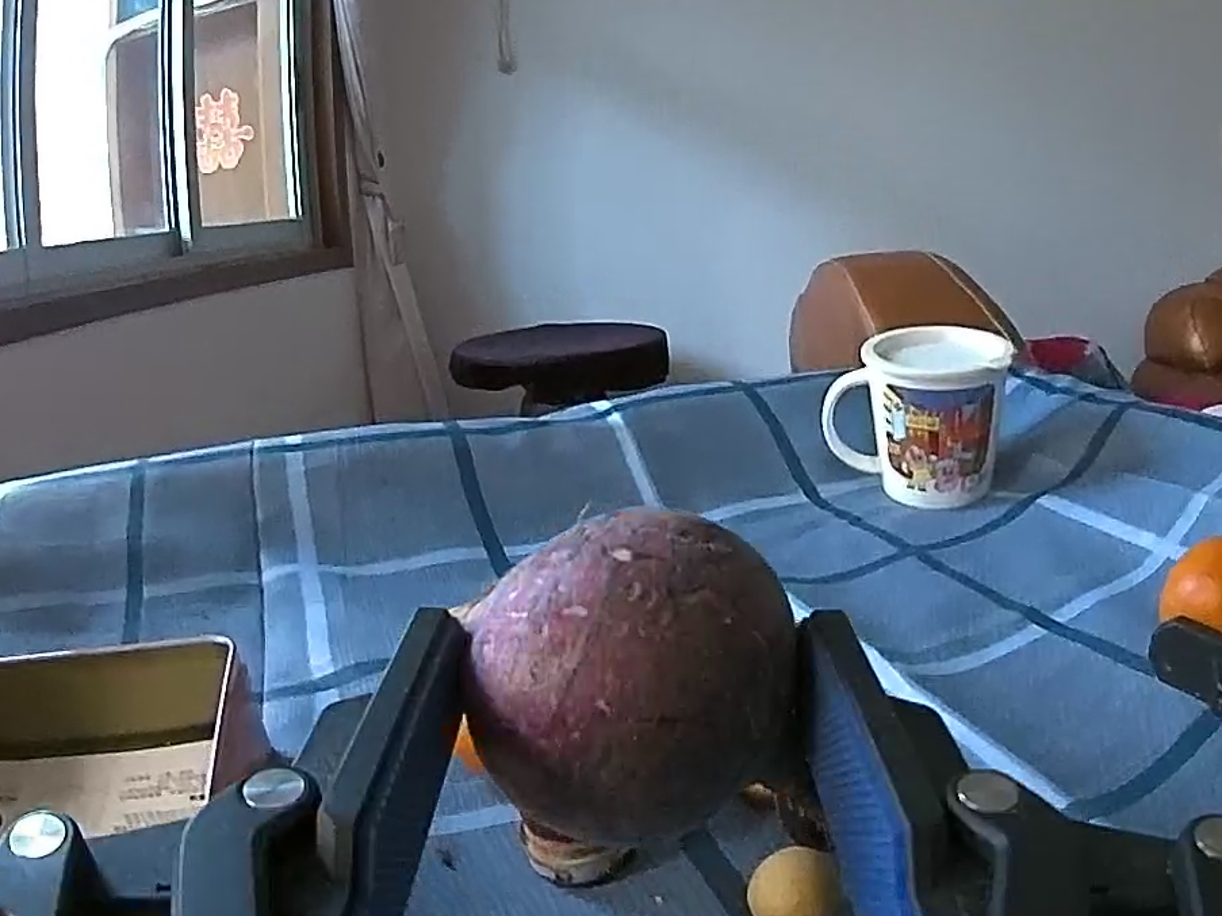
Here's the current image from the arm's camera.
Which horizontal direction should the small round tan fruit at x=799, y=881 be moved so that it is in the centre of the image, not off to one side?
(a) left (b) right
(a)
Is the round purple-brown fruit at x=632, y=655 less than 0.03 meters wide from edge to edge?
(a) No (b) Yes
(a)
In camera depth, does carrying the small round tan fruit at x=799, y=881 to the round purple-brown fruit at x=632, y=655 take it farther from the lens or closer to the lens?
(a) farther (b) closer
(b)
To get to the round purple-brown fruit at x=632, y=655, what vertical direction in the photo does the small round tan fruit at x=799, y=881 need to move in?
(a) down (b) up
(b)
